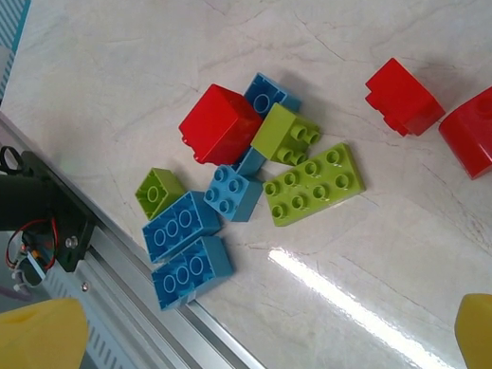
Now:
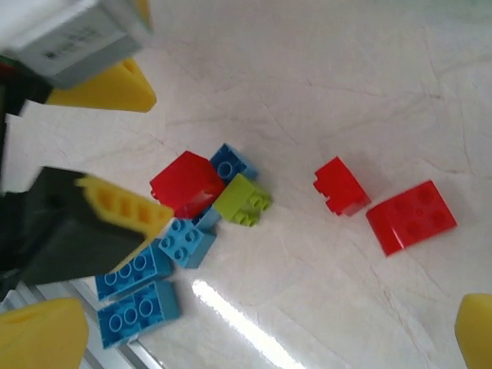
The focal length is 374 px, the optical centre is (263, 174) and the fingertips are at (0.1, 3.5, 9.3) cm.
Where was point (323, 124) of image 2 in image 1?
[374, 29]
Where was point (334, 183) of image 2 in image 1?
[391, 92]
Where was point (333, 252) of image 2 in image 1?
[400, 182]
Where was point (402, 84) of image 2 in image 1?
out of view
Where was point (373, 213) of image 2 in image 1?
[447, 125]
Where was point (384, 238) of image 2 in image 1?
[466, 155]
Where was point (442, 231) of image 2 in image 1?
out of view
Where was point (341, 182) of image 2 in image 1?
[400, 89]
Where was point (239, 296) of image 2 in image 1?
[295, 245]
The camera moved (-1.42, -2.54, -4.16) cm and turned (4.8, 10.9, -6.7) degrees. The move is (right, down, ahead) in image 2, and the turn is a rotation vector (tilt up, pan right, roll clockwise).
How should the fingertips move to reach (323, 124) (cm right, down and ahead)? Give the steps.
Same point in image 1: (374, 29)
Lens distortion: small
Corrected for the turn = (374, 29) rotated by (-4.8, -10.9, 6.7) degrees = (311, 78)
Disparity in y = 78 - 124 = -46 px
Pixels from centre = 78 - 174 = -96 px
Depth = (focal length * move down - pixels from centre * move ahead) / disparity = (374 * (-2.54) - (-96) * (-4.16)) / (-46) = (-949.96 - 399.36) / (-46) = -1349.32 / (-46) = 29.3 cm
Right of the camera = (x - centre x) * depth / focal length = (323 - 263) * 29.3 / 374 = 4.7 cm
Down from the camera = (y - centre y) * depth / focal length = (124 - 174) * 29.3 / 374 = -3.9 cm
Offset = (right, down, depth) - fingertips = (4.7, -3.9, 29.3) - (0.1, 3.5, 9.3) = (4.6, -7.4, 20.0) cm
Between the fingers? no
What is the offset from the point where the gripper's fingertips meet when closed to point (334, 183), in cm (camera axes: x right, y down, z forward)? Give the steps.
Same point in image 1: (391, 92)
Lens distortion: small
Corrected for the turn = (391, 92) rotated by (-4.8, -10.9, 6.7) degrees = (321, 138)
Disparity in y = 138 - 183 = -45 px
Pixels from centre = 138 - 174 = -36 px
Depth = (focal length * move down - pixels from centre * move ahead) / disparity = (374 * (-2.54) - (-36) * (-4.16)) / (-45) = (-949.96 - 149.76) / (-45) = -1099.72 / (-45) = 24.4 cm
Right of the camera = (x - centre x) * depth / focal length = (334 - 263) * 24.4 / 374 = 4.6 cm
Down from the camera = (y - centre y) * depth / focal length = (183 - 174) * 24.4 / 374 = 0.6 cm
Offset = (right, down, depth) - fingertips = (4.6, 0.6, 24.4) - (0.1, 3.5, 9.3) = (4.5, -2.9, 15.1) cm
Between the fingers? no
